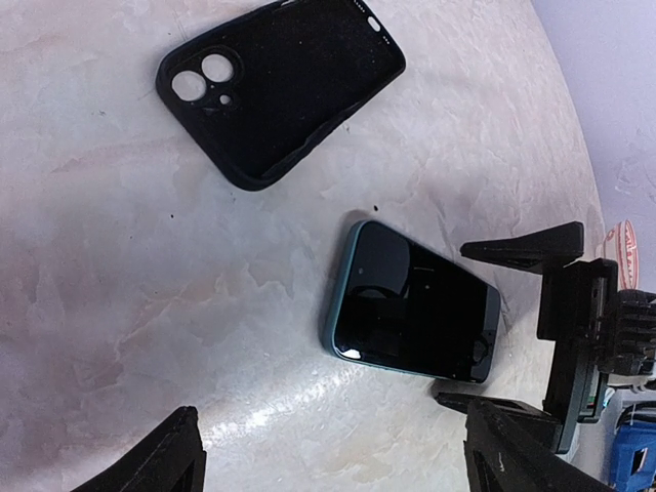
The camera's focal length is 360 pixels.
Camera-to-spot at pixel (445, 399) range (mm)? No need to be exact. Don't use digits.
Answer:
two hundred five millimetres
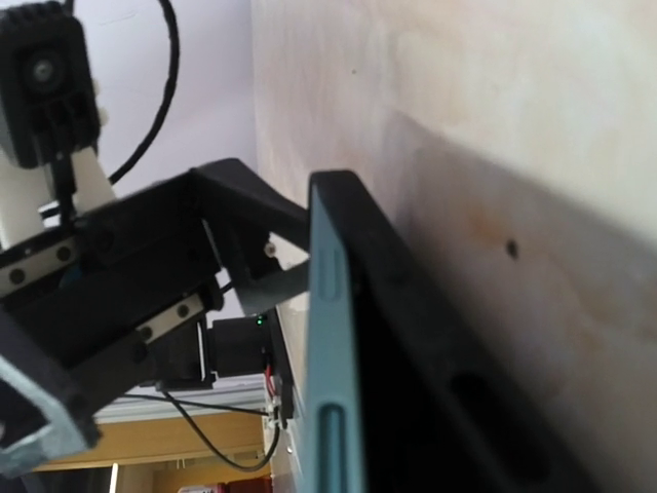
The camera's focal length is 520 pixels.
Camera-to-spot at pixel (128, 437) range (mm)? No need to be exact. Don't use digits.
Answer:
one thousand six hundred fifteen millimetres
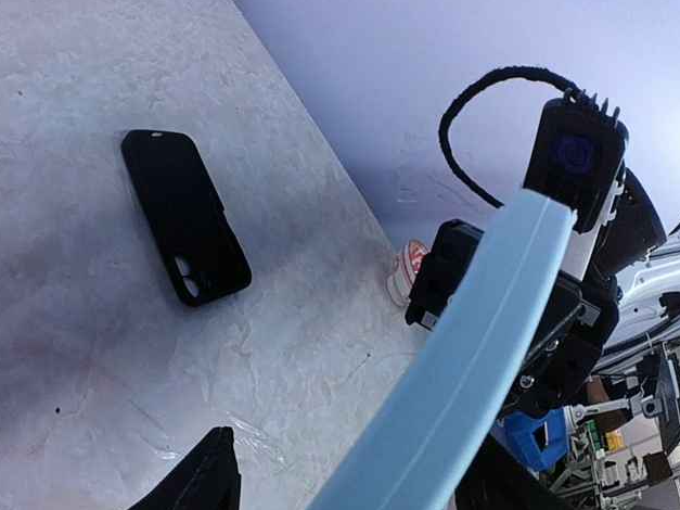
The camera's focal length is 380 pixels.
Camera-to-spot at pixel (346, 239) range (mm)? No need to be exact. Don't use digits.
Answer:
five hundred six millimetres
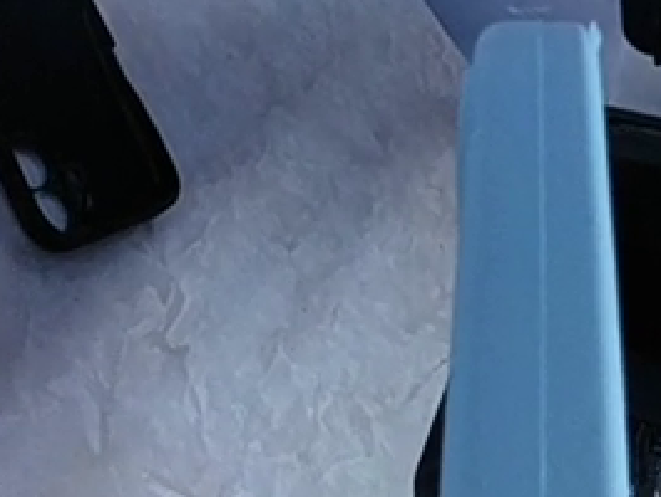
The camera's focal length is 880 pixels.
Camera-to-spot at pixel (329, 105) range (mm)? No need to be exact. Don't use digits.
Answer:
four hundred sixty-seven millimetres
